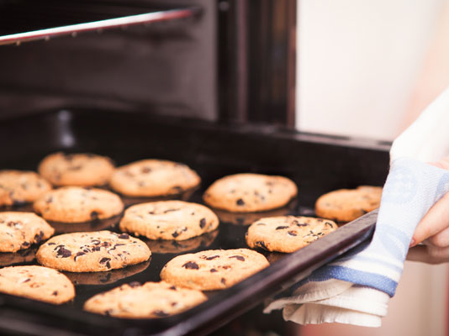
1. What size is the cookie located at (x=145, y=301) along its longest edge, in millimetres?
I'd guess 80 millimetres.
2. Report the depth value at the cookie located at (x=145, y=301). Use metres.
The camera is 0.672 metres from the cookie located at (x=145, y=301).
